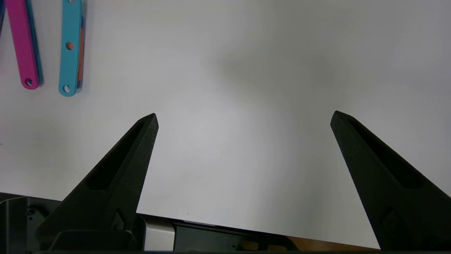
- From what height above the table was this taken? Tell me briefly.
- The camera is 28.3 cm above the table.
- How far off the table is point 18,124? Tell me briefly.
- Point 18,124 is 0.0 cm above the table.
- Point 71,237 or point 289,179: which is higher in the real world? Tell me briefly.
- The one that's higher is point 71,237.
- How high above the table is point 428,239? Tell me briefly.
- Relative to the table, the height of point 428,239 is 22.5 cm.
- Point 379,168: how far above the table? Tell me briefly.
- Point 379,168 is 20.3 cm above the table.
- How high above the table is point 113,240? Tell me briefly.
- Measured up from the table, point 113,240 is at 23.2 cm.
